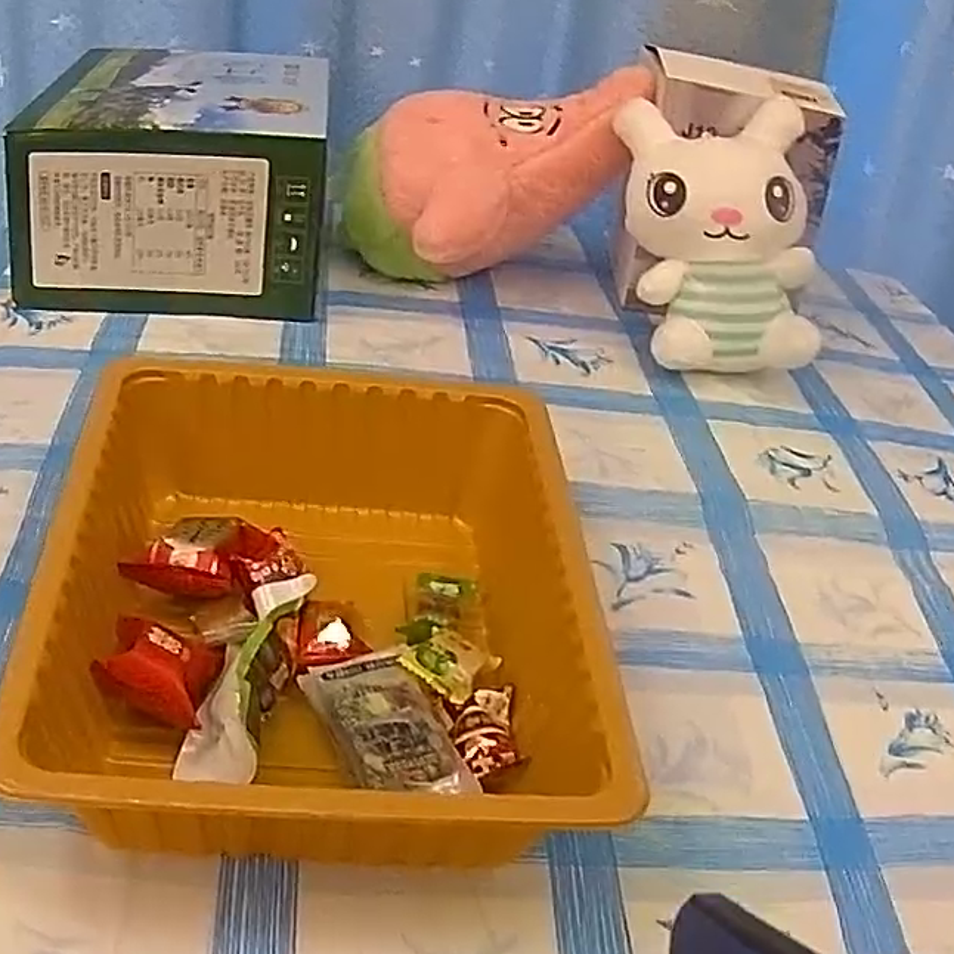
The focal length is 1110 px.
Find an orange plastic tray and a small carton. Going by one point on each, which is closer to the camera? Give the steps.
Orange plastic tray: pixel (315, 414), depth ≈ 53.0 cm
Small carton: pixel (745, 107), depth ≈ 64.7 cm
Compare the depths: 53.0 < 64.7
Closer: orange plastic tray
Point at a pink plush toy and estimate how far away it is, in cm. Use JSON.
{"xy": [492, 176], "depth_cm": 69.8}
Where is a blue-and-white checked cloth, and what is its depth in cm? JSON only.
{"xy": [858, 619], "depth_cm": 51.9}
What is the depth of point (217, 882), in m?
0.385
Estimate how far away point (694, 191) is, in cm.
63.2
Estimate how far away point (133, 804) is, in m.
0.332
